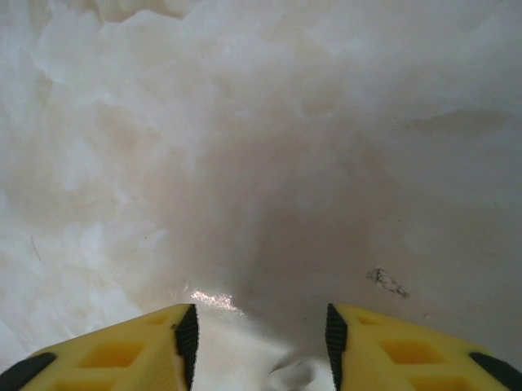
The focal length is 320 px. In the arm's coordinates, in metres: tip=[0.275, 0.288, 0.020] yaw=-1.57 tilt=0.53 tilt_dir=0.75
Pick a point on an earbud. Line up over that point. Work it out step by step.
Earbud: at (289, 376)
Spot straight below the gripper: (275, 305)
Gap right in the image: about 0.005 m
Gap up in the image: about -0.023 m
Image right, in the arm's axes = (cos(yaw), sin(yaw)) = (cos(-1.57), sin(-1.57)) = (0.001, -1.000)
Image up, in the arm's axes = (-sin(yaw), cos(yaw)) = (1.000, 0.001)
Move = gap right * image right + gap up * image up = 0.005 * (0.001, -1.000) + (-0.023) * (1.000, 0.001) = (-0.023, -0.005) m
New position = tip + move = (0.275, 0.288) + (-0.023, -0.005) = (0.252, 0.283) m
Distance to move = sqrt((-0.023)^2 + (-0.005)^2) = 0.024 m
Lined up to begin with (within 0.02 m)? 0.024 >= 0.02, so no
